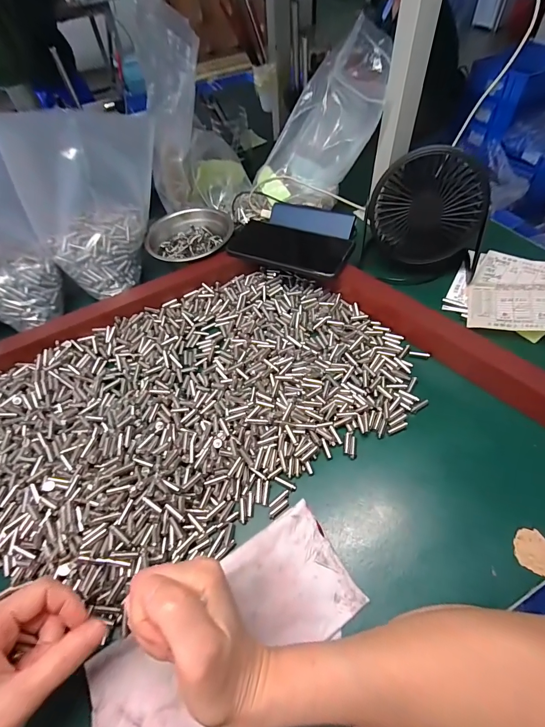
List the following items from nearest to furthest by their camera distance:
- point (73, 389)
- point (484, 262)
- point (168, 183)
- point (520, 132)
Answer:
point (73, 389) < point (484, 262) < point (168, 183) < point (520, 132)

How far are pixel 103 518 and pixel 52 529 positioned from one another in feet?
0.144

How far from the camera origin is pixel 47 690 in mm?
195

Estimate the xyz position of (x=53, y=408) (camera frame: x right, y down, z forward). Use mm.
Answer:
(-243, 50, 381)

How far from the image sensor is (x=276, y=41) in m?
0.569

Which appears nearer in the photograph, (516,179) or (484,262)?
(484,262)

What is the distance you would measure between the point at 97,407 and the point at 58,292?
0.202 metres

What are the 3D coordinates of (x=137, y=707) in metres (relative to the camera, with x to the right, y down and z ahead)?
(-0.091, 0.231, 0.231)

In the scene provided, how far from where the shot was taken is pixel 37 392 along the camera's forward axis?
39.1cm

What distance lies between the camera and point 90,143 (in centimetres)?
39.7

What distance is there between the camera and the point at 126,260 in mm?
474

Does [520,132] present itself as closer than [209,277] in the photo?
No

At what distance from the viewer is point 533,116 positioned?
1538 millimetres

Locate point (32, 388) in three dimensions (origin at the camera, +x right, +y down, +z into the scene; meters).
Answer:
(-0.276, 0.029, 0.396)

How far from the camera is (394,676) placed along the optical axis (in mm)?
193

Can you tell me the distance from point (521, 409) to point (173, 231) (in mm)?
503

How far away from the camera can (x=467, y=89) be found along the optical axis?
1.640 m

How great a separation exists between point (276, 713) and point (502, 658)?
5.09 inches

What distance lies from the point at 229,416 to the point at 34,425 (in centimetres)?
21.2

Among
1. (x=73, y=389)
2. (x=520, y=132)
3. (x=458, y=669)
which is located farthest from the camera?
(x=520, y=132)

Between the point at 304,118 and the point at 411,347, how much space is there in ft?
1.248

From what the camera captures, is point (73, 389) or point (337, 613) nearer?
point (337, 613)

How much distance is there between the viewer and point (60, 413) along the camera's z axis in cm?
37.4
